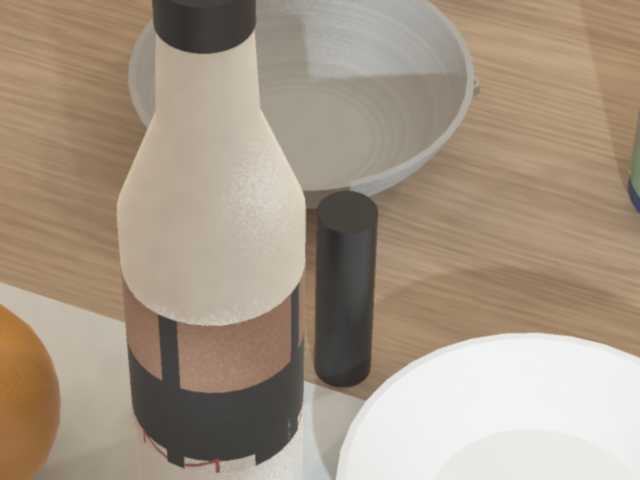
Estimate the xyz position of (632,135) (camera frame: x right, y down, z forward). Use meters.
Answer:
(0.135, -0.045, 0.874)

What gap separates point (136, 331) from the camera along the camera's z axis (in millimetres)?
659

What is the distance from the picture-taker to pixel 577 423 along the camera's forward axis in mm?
752

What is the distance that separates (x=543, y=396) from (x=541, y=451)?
0.022 meters

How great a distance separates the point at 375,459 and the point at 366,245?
0.254ft

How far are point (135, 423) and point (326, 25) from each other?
25.5 cm

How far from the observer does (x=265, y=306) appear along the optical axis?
2.098 feet

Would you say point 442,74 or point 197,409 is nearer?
point 197,409

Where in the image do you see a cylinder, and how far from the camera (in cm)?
(344, 287), 73.1 cm

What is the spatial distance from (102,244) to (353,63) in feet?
0.477

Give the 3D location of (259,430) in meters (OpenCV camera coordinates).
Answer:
(-0.020, 0.064, 0.681)

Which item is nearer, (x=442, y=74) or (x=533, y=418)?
(x=533, y=418)

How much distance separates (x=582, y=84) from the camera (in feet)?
2.943

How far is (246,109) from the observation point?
0.600 meters

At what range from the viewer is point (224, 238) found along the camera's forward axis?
0.616 m

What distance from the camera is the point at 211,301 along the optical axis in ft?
2.065

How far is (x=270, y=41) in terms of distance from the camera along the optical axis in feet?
2.923

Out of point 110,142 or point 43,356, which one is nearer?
point 43,356
